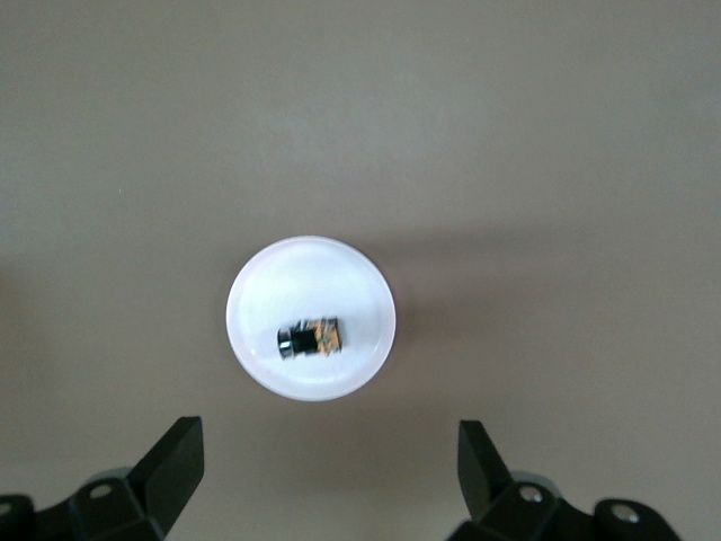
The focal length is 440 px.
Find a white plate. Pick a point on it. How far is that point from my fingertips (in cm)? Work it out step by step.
Where the fingertips would meet: pixel (334, 431), depth ≈ 16.4 cm
White plate: pixel (299, 278), depth ≈ 48.2 cm
Ahead = object depth − fingertip depth = 48.2 − 16.4 = 31.8 cm
Right of the fingertips ≈ -6.0 cm
Down from the fingertips ≈ -5.2 cm
Straight-line distance = √(ahead² + right² + down²) = √(31.8² + (-6.0)² + (-5.2)²) = 32.8 cm
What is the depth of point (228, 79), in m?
0.447
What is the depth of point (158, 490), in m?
0.117
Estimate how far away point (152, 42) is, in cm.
44.2
